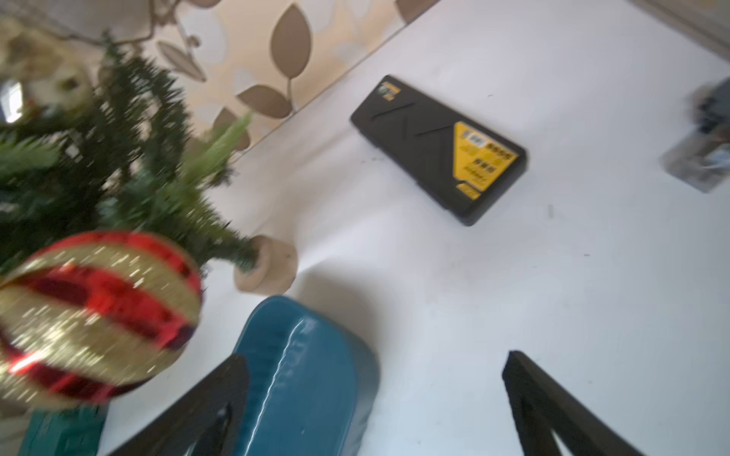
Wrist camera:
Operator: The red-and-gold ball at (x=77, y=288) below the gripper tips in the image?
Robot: No
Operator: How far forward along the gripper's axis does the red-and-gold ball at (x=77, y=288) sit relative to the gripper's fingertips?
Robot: 19 millimetres
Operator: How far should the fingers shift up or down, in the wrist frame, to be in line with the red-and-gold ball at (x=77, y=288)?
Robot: Up 19 millimetres
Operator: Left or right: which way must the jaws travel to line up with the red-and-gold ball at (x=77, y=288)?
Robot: Left
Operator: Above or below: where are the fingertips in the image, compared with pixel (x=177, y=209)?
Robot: Below
